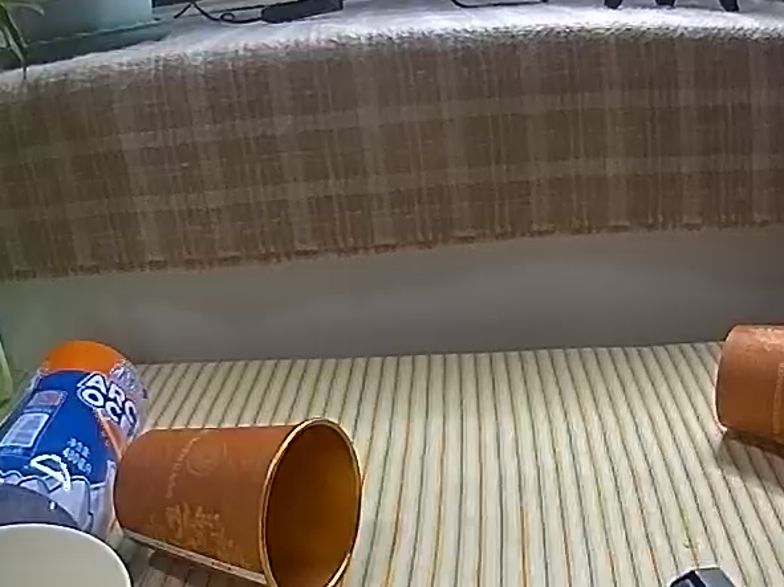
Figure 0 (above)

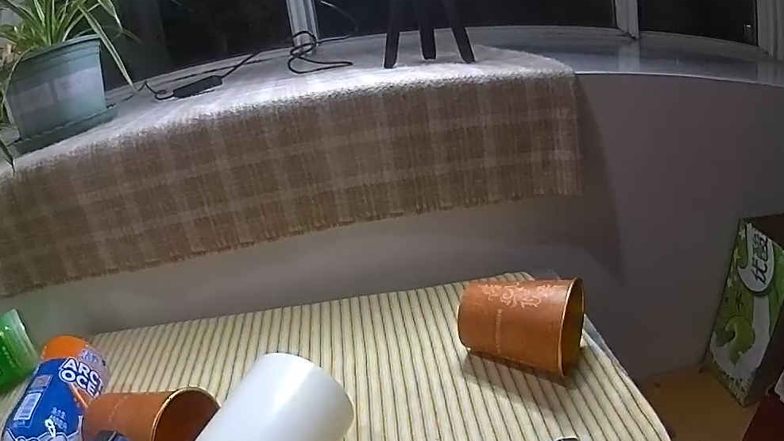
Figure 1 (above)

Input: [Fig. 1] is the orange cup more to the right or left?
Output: Right
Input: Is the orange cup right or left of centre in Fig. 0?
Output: Left
